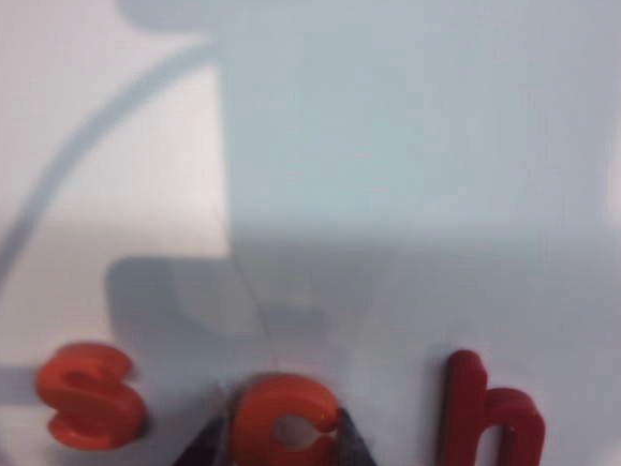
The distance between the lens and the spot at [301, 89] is 87 mm.
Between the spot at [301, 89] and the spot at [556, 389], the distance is 83 mm.
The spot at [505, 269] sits 96 mm from the camera.
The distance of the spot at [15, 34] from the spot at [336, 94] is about 57 mm.
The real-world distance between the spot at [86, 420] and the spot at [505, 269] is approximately 93 mm.
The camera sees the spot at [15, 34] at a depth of 86 mm.
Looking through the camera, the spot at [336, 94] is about 87 mm away.
